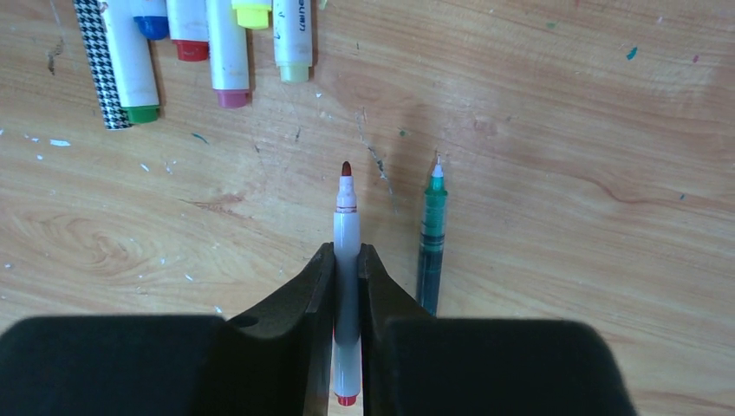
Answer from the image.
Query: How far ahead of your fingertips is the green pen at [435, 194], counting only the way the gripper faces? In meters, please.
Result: 0.015 m
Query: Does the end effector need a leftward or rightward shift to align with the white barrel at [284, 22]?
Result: left
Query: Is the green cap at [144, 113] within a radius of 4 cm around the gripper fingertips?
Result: no
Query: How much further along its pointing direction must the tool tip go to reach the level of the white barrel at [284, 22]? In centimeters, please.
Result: 4.4 cm
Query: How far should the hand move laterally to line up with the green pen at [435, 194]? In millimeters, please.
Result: 33 mm right
